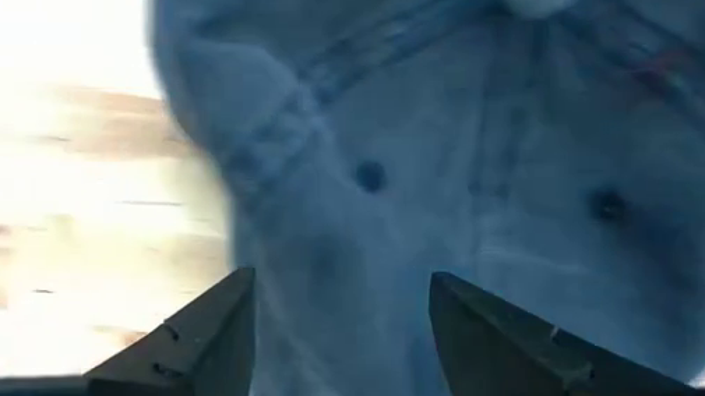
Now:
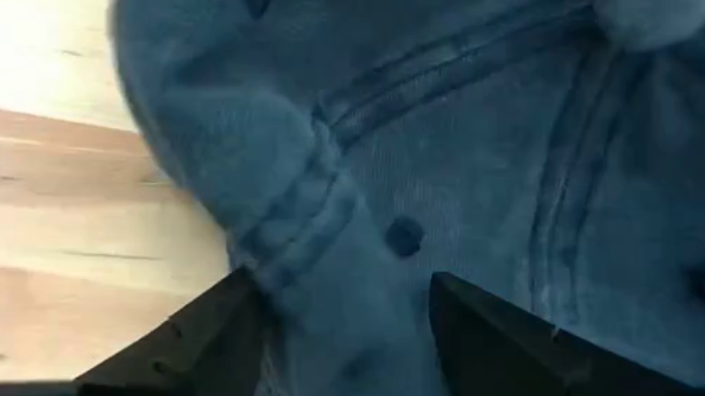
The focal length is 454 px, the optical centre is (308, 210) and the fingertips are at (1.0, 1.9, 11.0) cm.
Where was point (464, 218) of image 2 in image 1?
[418, 161]
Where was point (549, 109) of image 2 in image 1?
[478, 72]
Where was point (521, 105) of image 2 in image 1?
[457, 69]
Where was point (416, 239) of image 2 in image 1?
[380, 177]
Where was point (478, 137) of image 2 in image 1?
[427, 95]
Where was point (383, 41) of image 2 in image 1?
[348, 18]
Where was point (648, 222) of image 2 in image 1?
[557, 160]
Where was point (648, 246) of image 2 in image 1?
[559, 179]
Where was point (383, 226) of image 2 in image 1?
[352, 166]
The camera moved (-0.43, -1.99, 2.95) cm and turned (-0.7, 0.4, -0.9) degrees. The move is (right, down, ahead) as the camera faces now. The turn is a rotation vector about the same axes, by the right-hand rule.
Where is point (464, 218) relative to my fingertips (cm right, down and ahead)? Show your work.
Match in image 1: (418, 161)
Lens distortion: small
Corrected for the turn = (418, 161) rotated by (0.7, -0.4, 0.9) degrees = (416, 157)
Shift in y = 157 - 218 = -61 px
Pixels from centre = 157 - 210 = -53 px
Depth = (focal length * move down - pixels from centre * move ahead) / shift = (454 * (-1.99) - (-53) * 2.95) / (-61) = (-903.46 - (-156.35)) / (-61) = -747.11 / (-61) = 12.2 cm
Right of the camera = (x - centre x) * depth / focal length = (464 - 308) * 12.2 / 454 = 4.2 cm
Down from the camera = (y - centre y) * depth / focal length = (218 - 210) * 12.2 / 454 = 0.2 cm
Offset = (right, down, depth) - fingertips = (4.2, 0.2, 12.2) - (1.0, 1.9, 11.0) = (3.2, -1.7, 1.2) cm
If I closed now, would that point be between the fingertips? no
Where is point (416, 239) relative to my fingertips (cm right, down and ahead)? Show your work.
Match in image 1: (380, 177)
Lens distortion: small
Corrected for the turn = (380, 177) rotated by (0.7, -0.4, 0.9) degrees = (377, 173)
Shift in y = 173 - 239 = -66 px
Pixels from centre = 173 - 210 = -37 px
Depth = (focal length * move down - pixels from centre * move ahead) / shift = (454 * (-1.99) - (-37) * 2.95) / (-66) = (-903.46 - (-109.15)) / (-66) = -794.31 / (-66) = 12.0 cm
Right of the camera = (x - centre x) * depth / focal length = (416 - 308) * 12.0 / 454 = 2.9 cm
Down from the camera = (y - centre y) * depth / focal length = (239 - 210) * 12.0 / 454 = 0.8 cm
Offset = (right, down, depth) - fingertips = (2.9, 0.8, 12.0) - (1.0, 1.9, 11.0) = (1.9, -1.1, 1.0) cm
If I closed now, would that point be between the fingertips? maybe
